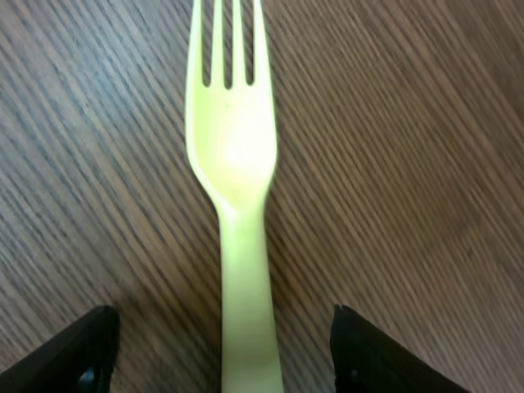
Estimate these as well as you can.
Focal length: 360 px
The gripper's remaining advance to be level with the cream fork at [230, 120] is 3.1 cm.
For the TCP to aim directly at the cream fork at [230, 120], the required in-plane correction is 0.2 cm right and 4.7 cm up.
